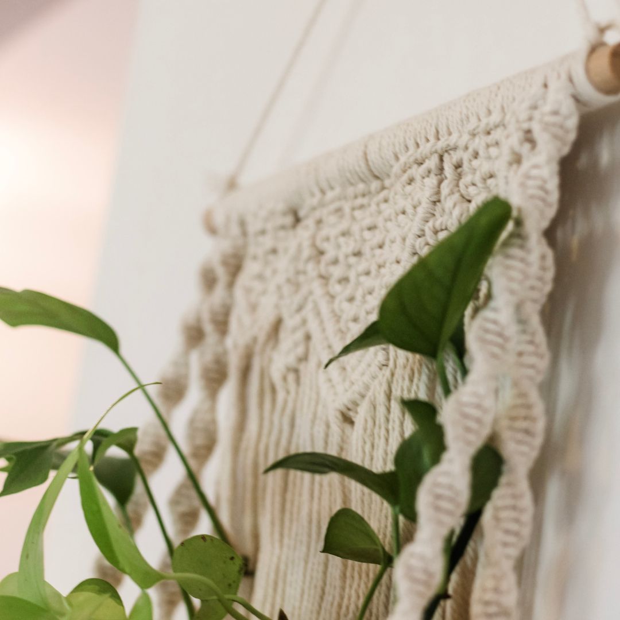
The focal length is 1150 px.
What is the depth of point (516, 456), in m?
0.476
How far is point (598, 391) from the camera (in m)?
0.521
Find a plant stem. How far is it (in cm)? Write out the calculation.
Pixel: (183, 459)
Endpoints: (118, 353), (228, 543)
Size in the image = √((228 − 118)² + (543 − 353)²) = 220 px
Actual size ≈ 11.8 cm
Distance = focal length × actual size / size in the image = 1150 × 11.8 / 220 = 61.7 cm
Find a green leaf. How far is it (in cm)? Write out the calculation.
Pixel: (40, 521)
Endpoints: (20, 596), (139, 386)
Size in the image = √((139 − 20)² + (596 − 386)²) = 241 px
Actual size ≈ 10.2 cm
Distance = focal length × actual size / size in the image = 1150 × 10.2 / 241 = 48.7 cm
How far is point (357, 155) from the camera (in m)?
0.609
